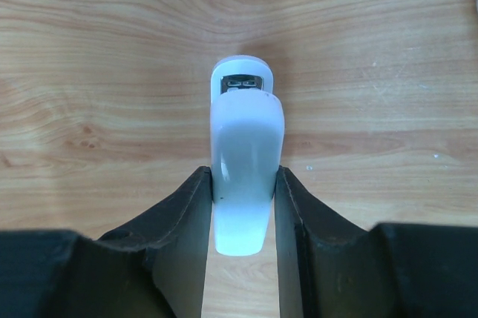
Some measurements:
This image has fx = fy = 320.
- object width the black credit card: not found
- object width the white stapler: 2.7 cm
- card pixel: card not visible
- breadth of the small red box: not found
